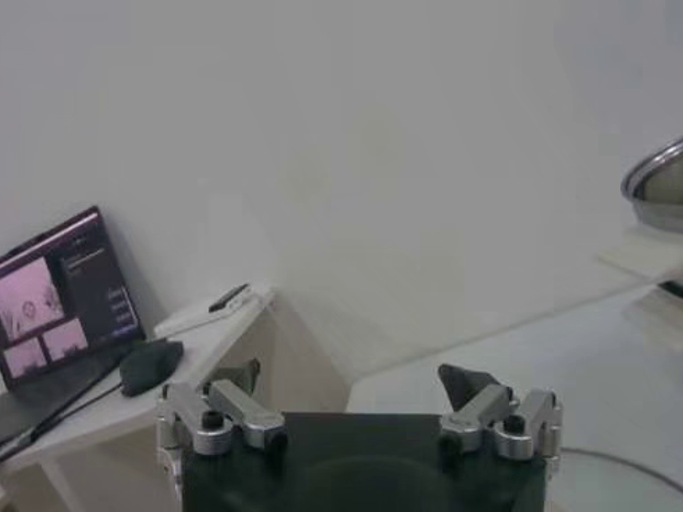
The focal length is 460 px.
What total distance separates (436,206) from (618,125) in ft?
0.851

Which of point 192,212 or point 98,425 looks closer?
point 98,425

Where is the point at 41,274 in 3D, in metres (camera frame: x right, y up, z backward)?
(-0.556, -0.035, -0.830)

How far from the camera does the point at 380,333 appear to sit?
74.9cm

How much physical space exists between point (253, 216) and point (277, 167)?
3.51 inches

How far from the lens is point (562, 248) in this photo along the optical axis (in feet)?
2.179

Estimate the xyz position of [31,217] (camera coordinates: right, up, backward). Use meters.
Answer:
(-0.570, 0.070, -0.824)

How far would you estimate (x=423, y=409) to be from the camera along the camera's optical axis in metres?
0.606

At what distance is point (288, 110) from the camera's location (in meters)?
0.688

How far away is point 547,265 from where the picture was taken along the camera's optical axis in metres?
0.674

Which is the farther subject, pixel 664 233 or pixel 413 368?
pixel 413 368

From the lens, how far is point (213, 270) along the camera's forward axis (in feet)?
2.555

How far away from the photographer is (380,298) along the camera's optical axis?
0.734m

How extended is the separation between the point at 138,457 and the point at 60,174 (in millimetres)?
565

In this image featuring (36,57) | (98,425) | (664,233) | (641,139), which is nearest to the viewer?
(664,233)

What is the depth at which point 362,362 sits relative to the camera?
2.520 ft

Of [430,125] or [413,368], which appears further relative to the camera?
[413,368]

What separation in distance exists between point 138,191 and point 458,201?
526 millimetres

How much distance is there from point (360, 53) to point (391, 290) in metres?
0.353

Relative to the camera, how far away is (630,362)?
1.695 ft

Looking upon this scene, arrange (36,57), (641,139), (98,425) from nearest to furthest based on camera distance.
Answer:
1. (98,425)
2. (641,139)
3. (36,57)

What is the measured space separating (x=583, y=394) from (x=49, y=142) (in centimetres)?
89.2

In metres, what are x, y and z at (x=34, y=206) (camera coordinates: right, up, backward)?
(-0.560, 0.090, -0.817)
